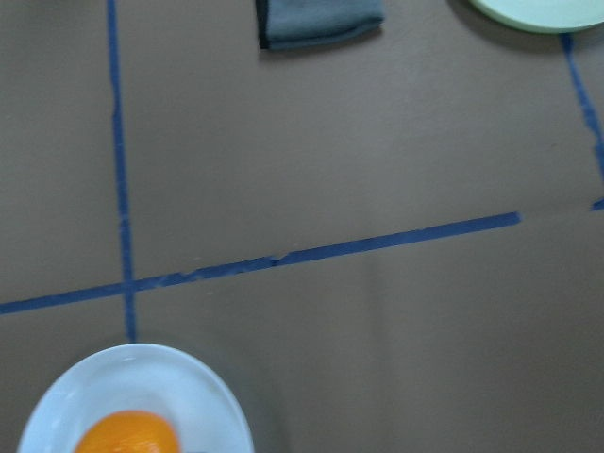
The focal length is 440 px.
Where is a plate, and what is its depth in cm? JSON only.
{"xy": [154, 377], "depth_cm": 35.4}
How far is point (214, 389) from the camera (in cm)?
34.1
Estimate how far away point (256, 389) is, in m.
0.35
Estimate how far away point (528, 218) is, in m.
0.34
